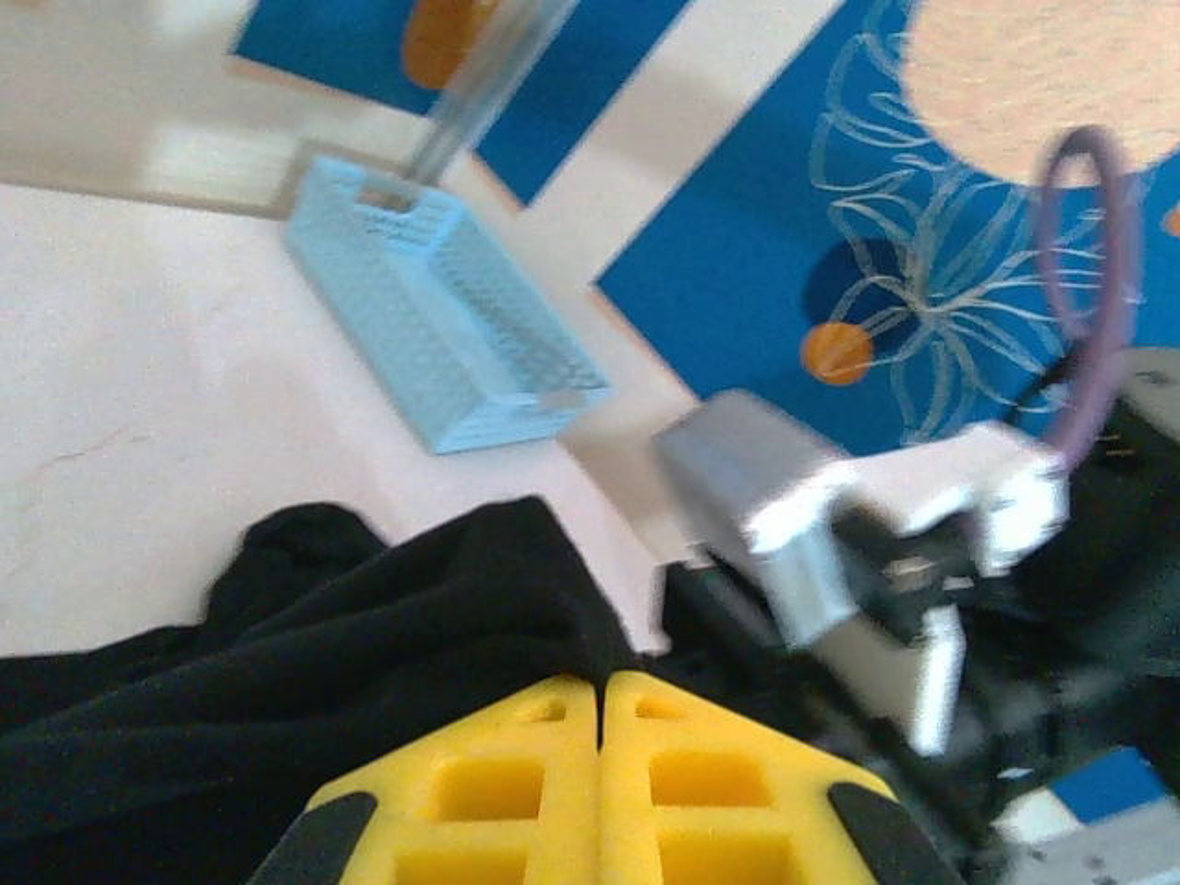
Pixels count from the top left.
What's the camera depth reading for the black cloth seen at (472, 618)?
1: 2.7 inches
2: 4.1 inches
2
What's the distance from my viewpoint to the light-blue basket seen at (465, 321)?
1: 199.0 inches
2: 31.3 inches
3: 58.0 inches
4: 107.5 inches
2
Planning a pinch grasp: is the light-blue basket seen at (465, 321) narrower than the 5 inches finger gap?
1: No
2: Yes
1
